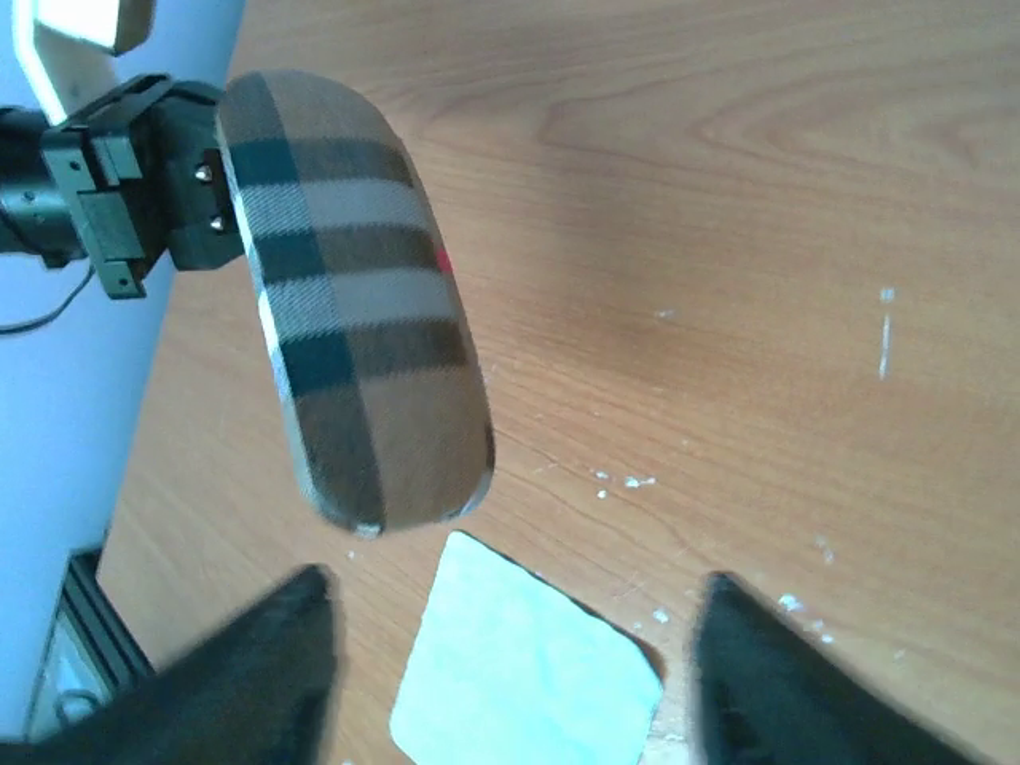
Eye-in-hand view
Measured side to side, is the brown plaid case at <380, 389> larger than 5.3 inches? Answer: no
